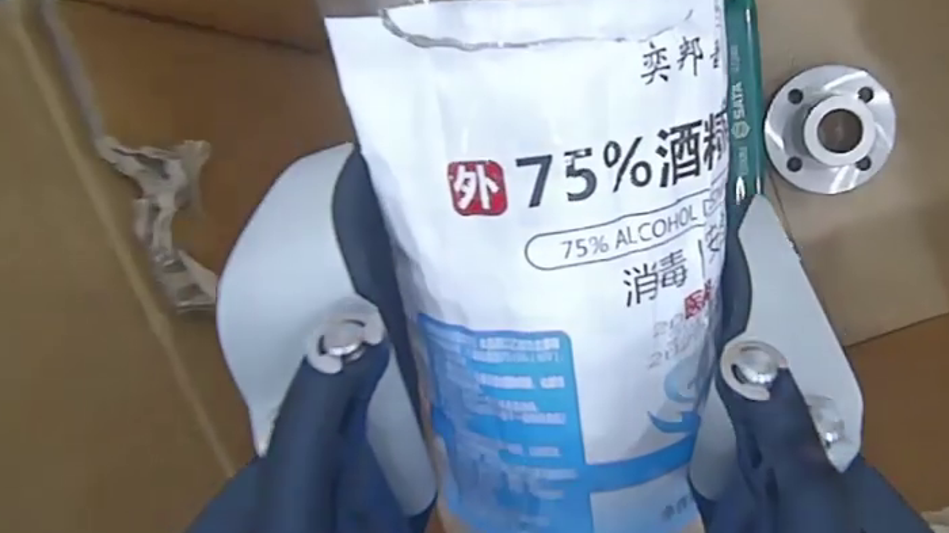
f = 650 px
I'm about to grab the round silver metal flange at (829, 122). How wide is it in cm? No need to be exact. 5
What is the distance between the camera and the paper label at (545, 147) in cm? No need to be exact. 9
What's the z-distance of the round silver metal flange at (829, 122) from the camera in cm? No need to be exact. 28
